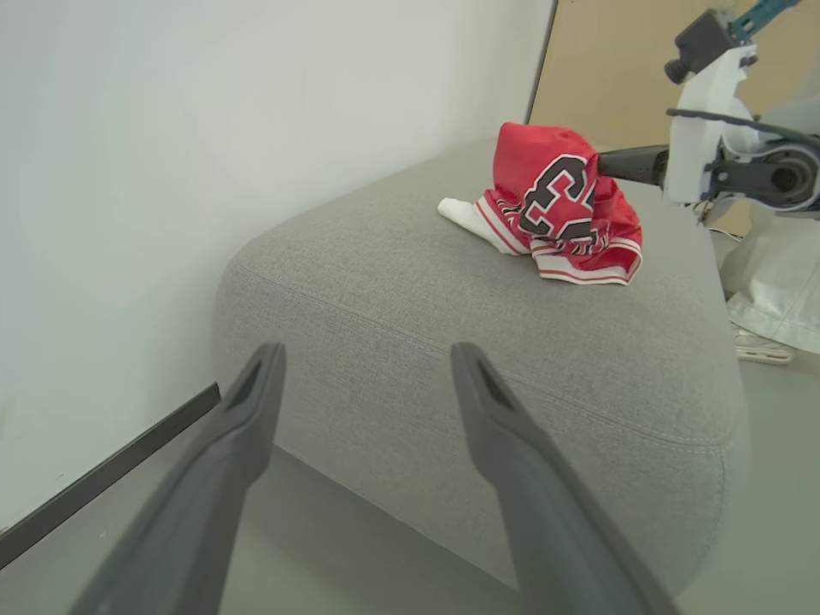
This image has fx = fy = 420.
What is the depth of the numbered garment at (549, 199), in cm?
38.9
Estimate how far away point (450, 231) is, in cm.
47.3
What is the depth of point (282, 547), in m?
0.517
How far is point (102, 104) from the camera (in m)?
0.394
